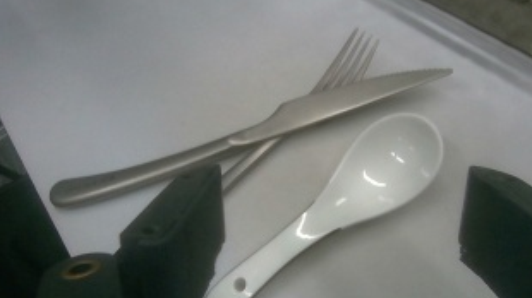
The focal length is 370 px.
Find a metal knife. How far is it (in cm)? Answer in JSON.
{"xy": [304, 110], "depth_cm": 20.9}
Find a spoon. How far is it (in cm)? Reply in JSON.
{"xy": [388, 166], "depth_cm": 18.1}
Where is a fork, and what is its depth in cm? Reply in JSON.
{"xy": [345, 72], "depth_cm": 23.2}
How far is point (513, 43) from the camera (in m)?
0.22
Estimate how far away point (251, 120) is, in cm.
22.2
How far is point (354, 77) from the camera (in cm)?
22.9
